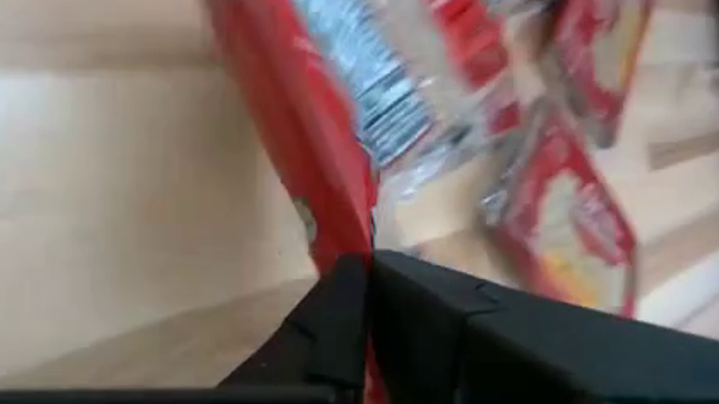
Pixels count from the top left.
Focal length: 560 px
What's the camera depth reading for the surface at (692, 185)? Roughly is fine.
57 cm.
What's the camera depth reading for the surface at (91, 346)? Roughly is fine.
18 cm.
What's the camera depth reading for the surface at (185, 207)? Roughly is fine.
20 cm.
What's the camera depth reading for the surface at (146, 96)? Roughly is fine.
19 cm.
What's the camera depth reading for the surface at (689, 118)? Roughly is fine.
57 cm.
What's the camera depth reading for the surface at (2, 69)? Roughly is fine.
16 cm.
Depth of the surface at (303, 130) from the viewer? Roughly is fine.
13 cm.
